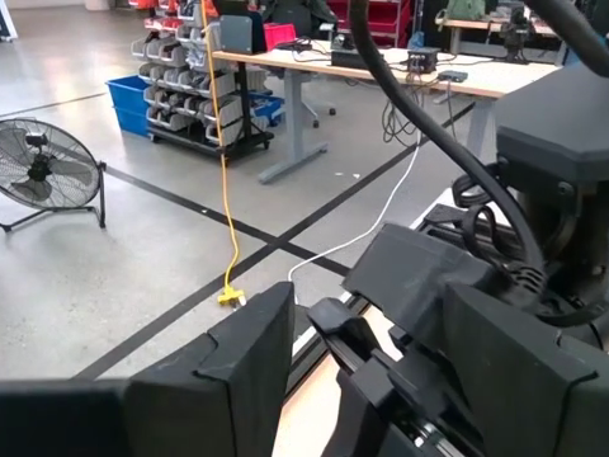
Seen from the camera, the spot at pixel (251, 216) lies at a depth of 247.0 centimetres.
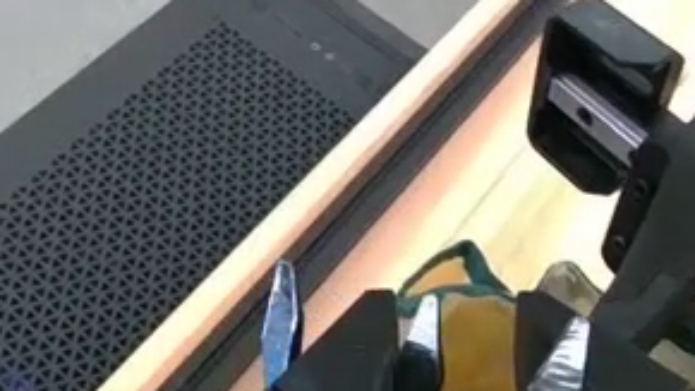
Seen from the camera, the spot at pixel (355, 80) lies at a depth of 62.3 centimetres.
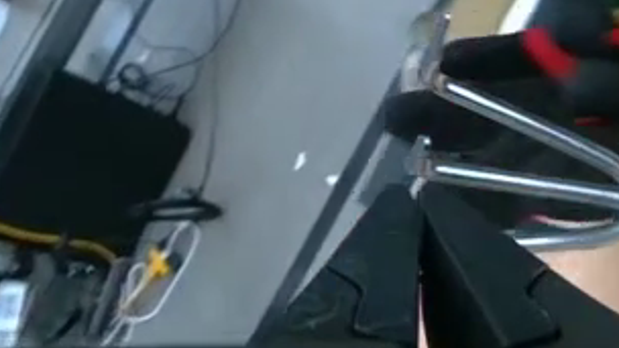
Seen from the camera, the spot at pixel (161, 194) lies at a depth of 251.1 centimetres.
